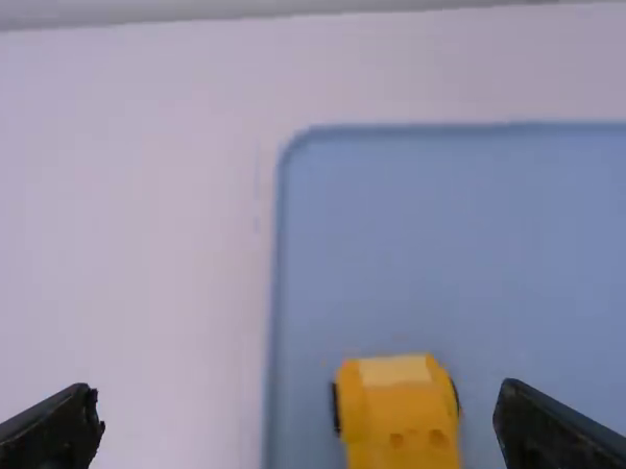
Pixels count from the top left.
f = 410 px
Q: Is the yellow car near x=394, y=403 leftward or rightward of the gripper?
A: right
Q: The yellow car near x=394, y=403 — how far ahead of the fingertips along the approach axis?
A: about 64mm
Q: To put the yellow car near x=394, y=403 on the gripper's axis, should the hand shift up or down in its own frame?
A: down
